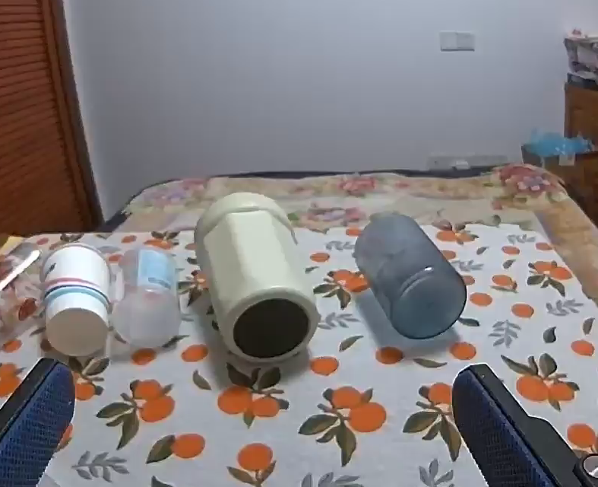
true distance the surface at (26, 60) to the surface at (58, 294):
111.4 centimeters
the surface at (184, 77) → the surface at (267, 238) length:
209.8 centimeters
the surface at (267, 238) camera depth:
35.6 centimeters
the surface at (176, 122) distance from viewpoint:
230.6 centimeters
